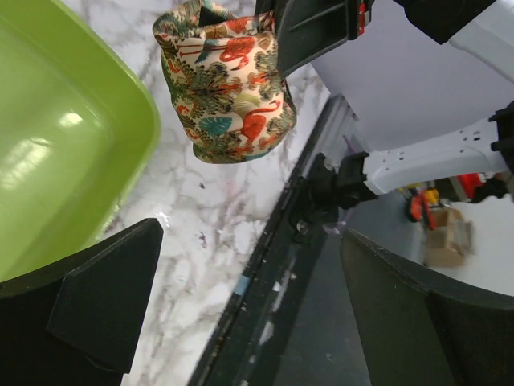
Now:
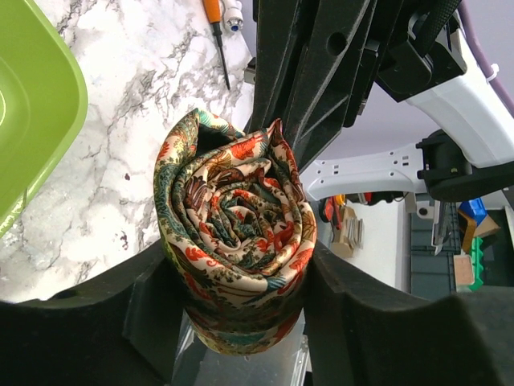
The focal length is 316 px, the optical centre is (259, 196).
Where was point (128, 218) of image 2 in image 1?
[204, 220]
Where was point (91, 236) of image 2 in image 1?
[175, 236]
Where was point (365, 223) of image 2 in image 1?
[476, 226]
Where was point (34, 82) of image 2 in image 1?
[125, 116]
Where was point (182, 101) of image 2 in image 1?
hidden
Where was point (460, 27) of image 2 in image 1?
out of view
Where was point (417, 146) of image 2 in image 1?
[490, 120]
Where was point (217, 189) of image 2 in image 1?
moved
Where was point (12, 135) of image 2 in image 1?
[113, 158]
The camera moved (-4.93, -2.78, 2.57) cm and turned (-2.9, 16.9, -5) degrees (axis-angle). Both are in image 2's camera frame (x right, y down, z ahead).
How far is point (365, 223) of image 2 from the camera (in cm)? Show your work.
Match in image 1: (476, 226)
Lens distortion: small
With the camera's turn undone = (476, 226) rotated by (2.9, -16.9, 5) degrees = (356, 219)
Parallax in x = 356 - 365 = -9 px, too small to triangulate
Estimated depth: about 262.2 cm
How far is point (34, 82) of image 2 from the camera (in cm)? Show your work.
Match in image 1: (125, 116)
Lens distortion: small
With the camera's turn undone = (125, 116) rotated by (2.9, -16.9, 5) degrees = (2, 62)
Parallax in x = 2 - 34 = -32 px
Pixels from centre = 2 - 259 = -257 px
Depth = (focal length * move right - pixels from centre * move ahead) / parallax = (316 * (-4.93) - (-257) * 2.57) / (-32) = (-1557.88 - (-660.49)) / (-32) = -897.39 / (-32) = 28.0 cm
